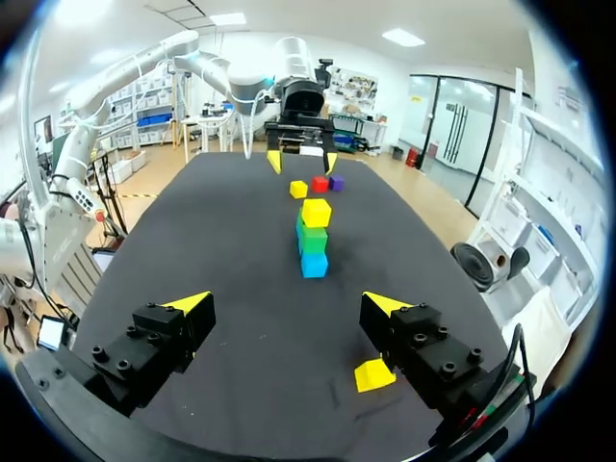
the surface at (174, 205) or the surface at (279, 300) nearer to camera Answer: I'd say the surface at (279, 300).
Estimate the distance from the camera to the surface at (411, 124). Answer: 3.95 metres.
Given the surface at (327, 85) and the surface at (344, 132), return the one farther from the camera. Answer: The surface at (344, 132) is further.
Which is further into the scene, the surface at (423, 175) or the surface at (417, 276)? Answer: I think the surface at (423, 175).
